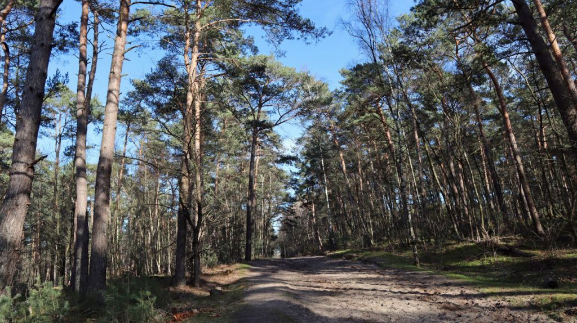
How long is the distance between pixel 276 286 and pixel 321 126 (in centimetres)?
1753

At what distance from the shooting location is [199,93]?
29.9 feet

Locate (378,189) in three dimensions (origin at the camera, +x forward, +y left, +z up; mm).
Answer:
(19688, -6106, -1895)

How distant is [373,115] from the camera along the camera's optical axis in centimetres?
1644

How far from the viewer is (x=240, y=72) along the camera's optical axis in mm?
11953

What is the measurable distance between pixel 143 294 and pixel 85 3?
431 inches

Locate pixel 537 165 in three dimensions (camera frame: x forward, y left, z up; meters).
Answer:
(13.09, -11.26, -0.19)

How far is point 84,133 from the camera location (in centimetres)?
1013

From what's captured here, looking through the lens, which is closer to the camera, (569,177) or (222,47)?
(569,177)

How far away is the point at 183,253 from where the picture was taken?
8797 mm

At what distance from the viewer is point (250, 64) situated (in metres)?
13.9

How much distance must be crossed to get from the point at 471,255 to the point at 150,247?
20.6m

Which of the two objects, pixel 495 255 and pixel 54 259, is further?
pixel 54 259

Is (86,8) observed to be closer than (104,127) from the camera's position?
No

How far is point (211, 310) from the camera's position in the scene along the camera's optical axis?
19.2 ft

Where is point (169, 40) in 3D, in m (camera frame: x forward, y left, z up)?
(11.14, 4.56, 4.65)

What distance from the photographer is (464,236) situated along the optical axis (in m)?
13.8

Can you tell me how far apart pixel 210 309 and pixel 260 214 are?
99.7ft

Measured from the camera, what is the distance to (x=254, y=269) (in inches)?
512

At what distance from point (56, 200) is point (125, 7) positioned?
51.4 ft

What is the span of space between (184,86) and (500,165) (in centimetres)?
2670

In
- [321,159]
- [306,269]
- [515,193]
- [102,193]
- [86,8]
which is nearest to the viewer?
[102,193]

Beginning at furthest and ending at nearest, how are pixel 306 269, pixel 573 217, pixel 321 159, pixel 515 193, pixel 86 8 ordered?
1. pixel 321 159
2. pixel 515 193
3. pixel 306 269
4. pixel 86 8
5. pixel 573 217
